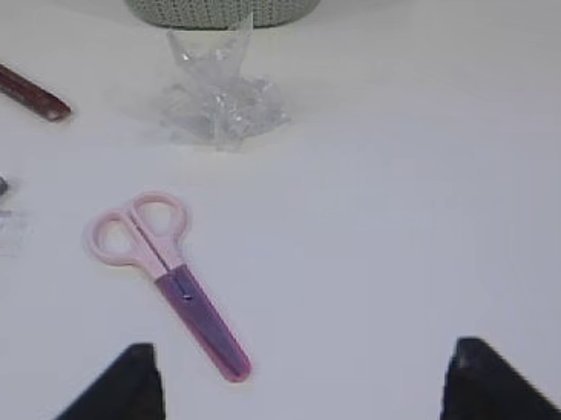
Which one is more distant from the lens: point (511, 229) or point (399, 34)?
point (399, 34)

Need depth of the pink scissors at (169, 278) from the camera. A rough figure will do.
0.39 m

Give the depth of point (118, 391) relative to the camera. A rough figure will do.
0.10 m

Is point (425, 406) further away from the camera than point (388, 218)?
no

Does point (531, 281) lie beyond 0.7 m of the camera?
no

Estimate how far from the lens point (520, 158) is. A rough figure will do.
0.43 m

